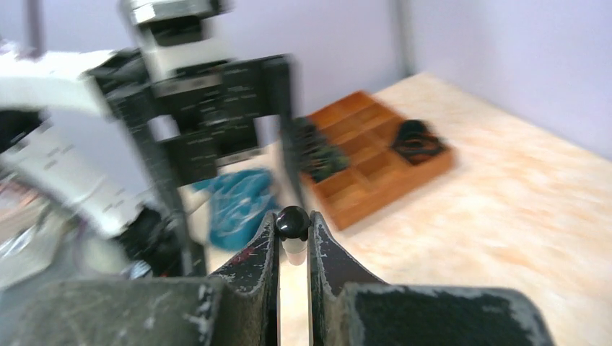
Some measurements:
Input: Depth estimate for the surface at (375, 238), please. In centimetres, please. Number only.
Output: 53.9
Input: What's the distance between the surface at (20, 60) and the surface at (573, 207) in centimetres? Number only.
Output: 75.8
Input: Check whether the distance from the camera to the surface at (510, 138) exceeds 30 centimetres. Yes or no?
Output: Yes
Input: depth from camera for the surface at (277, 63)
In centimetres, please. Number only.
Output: 23.7
